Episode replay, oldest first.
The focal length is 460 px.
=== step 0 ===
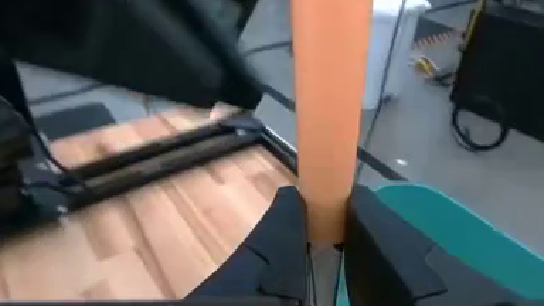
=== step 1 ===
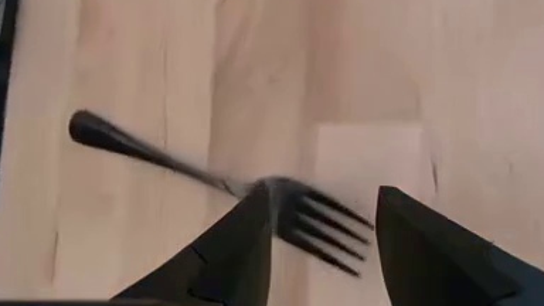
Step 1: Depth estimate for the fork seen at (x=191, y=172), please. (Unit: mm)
209 mm

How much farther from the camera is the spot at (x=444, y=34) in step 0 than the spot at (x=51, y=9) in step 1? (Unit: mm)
3248 mm

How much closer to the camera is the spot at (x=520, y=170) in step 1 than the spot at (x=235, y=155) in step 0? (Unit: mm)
582 mm

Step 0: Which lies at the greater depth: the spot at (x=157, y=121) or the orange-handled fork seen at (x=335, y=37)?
the spot at (x=157, y=121)

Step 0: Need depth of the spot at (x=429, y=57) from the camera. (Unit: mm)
3163 mm

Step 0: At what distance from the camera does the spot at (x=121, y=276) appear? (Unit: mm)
532 mm

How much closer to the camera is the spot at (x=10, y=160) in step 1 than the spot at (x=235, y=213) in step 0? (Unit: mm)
352 mm

